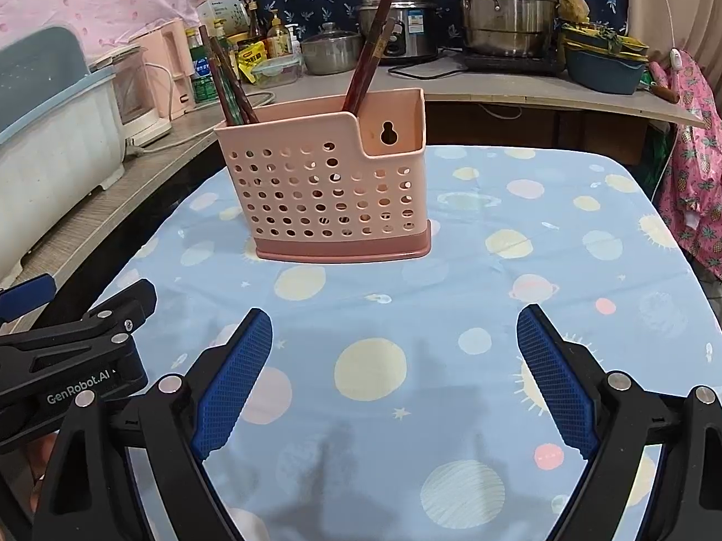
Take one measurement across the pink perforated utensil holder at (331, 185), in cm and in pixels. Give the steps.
True size: about 16.0 cm
Edges: (317, 98), (333, 262)
Size in the image = sqrt((333 - 317)^2 + (262 - 98)^2) = 165 px
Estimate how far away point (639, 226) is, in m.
0.32
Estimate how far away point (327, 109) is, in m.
0.31
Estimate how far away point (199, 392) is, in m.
0.07
